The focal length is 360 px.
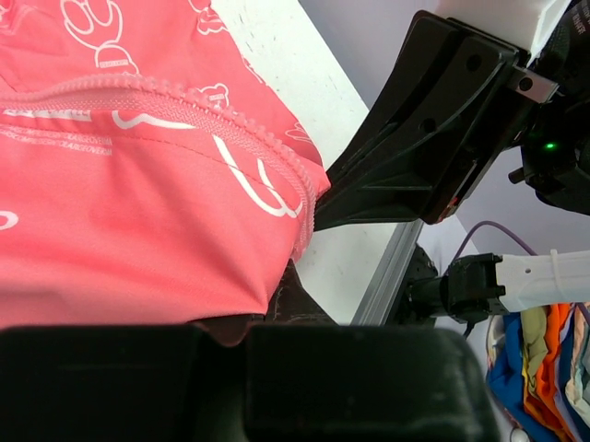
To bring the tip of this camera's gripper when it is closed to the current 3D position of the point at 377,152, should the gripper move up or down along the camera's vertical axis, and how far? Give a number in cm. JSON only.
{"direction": "up", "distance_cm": 5.4}

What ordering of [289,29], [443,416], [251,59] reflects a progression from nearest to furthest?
[443,416], [251,59], [289,29]

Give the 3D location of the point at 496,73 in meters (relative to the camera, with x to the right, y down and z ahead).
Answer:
(0.095, -0.069, 0.164)

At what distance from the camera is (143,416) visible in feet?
0.10

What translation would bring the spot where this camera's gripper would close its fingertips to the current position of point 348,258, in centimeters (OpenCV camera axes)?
(9.3, 3.1, 37.1)

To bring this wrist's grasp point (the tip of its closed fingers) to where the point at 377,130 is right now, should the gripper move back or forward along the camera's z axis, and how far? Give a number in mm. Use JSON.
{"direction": "forward", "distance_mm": 41}

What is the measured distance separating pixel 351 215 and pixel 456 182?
0.202 ft

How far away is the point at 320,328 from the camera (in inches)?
1.36

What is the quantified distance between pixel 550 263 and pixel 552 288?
0.03 meters

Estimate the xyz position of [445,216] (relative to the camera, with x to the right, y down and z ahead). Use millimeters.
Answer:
(95, -5, 218)

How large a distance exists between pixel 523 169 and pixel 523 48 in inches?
4.85

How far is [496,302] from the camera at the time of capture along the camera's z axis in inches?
18.42

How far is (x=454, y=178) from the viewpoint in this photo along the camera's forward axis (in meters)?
0.20

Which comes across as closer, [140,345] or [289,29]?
[140,345]

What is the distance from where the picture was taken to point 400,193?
0.22m

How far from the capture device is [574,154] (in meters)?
0.23

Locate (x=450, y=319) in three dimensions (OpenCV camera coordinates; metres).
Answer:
(0.294, 0.171, 0.653)

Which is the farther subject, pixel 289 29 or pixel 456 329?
pixel 456 329

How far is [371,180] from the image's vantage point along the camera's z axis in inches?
7.64

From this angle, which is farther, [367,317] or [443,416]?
[367,317]

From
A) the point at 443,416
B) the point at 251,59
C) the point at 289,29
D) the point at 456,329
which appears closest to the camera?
the point at 443,416

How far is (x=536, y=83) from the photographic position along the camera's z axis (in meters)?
0.16

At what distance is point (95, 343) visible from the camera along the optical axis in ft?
0.11

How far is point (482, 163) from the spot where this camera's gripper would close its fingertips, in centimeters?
13.1

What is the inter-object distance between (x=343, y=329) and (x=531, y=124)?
258 millimetres

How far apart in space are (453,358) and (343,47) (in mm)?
748

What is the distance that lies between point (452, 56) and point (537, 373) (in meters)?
0.68
